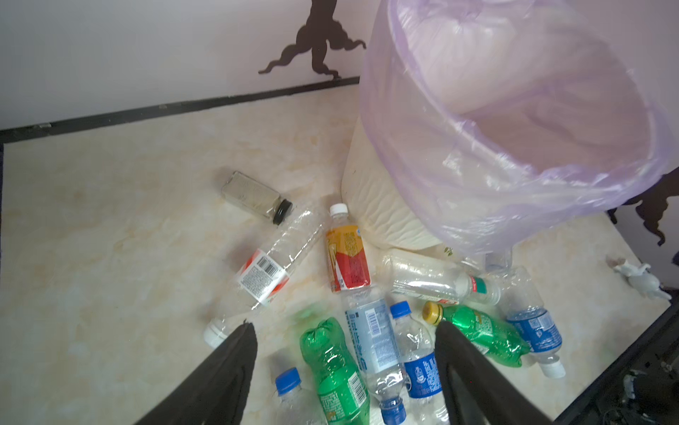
Query: Is the straight-line distance between the gripper's fingertips and the bag at (515, 130) at most 0.6 meters?
A: No B: Yes
Result: B
Query: The black lid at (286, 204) or the red-and-white label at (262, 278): which is closer to the fingertips of the gripper?
A: the black lid B: the red-and-white label
Result: B
